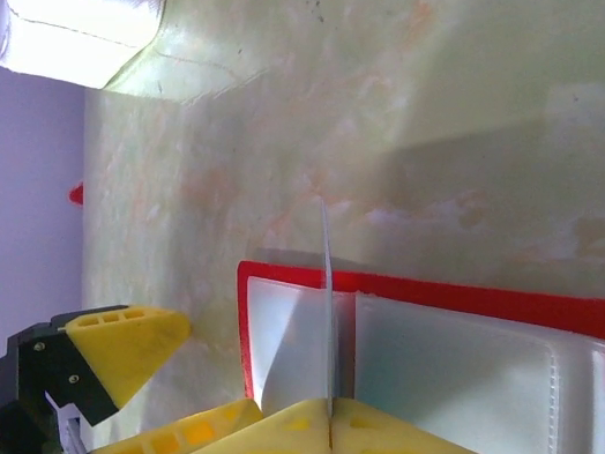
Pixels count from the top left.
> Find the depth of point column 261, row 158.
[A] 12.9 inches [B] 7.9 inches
[B]
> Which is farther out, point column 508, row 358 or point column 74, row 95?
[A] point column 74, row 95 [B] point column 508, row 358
[A]
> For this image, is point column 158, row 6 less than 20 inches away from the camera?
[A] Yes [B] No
[A]
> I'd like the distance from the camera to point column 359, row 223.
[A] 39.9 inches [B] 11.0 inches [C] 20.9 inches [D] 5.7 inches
[D]
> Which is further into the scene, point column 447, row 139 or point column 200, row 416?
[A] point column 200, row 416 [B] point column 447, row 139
[A]
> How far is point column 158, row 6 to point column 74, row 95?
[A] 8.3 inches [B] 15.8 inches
[B]
